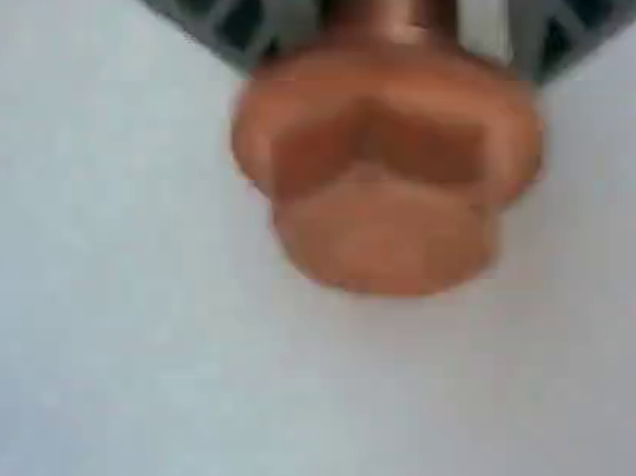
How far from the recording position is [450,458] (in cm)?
14.5

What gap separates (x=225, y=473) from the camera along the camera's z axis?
14.5 cm

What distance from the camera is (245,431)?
138mm

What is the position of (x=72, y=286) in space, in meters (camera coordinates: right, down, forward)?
(-0.042, 0.008, 0.118)

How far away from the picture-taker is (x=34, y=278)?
0.116 m

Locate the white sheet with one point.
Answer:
(6, 400)

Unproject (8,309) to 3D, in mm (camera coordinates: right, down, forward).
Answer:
(-54, 13, 120)

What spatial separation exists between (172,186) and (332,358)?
4.4 centimetres

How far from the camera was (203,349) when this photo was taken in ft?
0.413

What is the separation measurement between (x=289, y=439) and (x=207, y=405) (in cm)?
1.8

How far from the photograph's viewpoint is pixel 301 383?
13.2cm

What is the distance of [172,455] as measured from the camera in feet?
0.463

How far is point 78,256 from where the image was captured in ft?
0.376

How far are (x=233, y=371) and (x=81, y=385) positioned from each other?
1.14 inches

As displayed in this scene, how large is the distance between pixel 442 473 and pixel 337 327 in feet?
0.144
